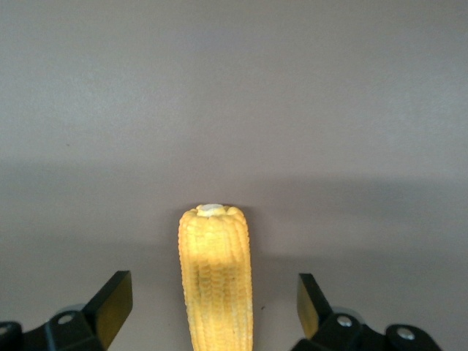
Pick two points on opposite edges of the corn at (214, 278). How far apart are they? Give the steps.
Physical span ≈ 4.9 cm
Edges: (182, 280), (250, 276)
Span in the image = √((250 - 182)² + (280 - 276)²) = 68 px
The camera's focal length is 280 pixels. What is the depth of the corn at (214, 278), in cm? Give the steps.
Depth = focal length · physical span / span in the image = 280 · 4.9 / 68 = 20.2 cm
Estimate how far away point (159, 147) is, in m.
0.224
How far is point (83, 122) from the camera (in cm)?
22.5
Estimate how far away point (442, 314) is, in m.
0.231
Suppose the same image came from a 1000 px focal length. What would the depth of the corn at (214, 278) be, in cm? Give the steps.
Depth = focal length · physical span / span in the image = 1000 · 4.9 / 68 = 72.1 cm
